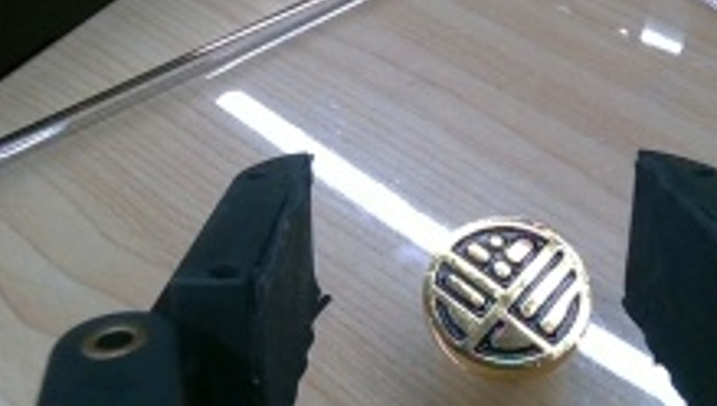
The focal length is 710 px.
distance from camera to the spot at pixel column 653, row 266? Use inches. No need to be exact. Say it as you would aloud. Four inches.
Locate the gold knob with one point. If it isn't there, say none. column 509, row 293
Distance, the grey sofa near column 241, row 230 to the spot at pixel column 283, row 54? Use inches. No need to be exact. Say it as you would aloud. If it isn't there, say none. none
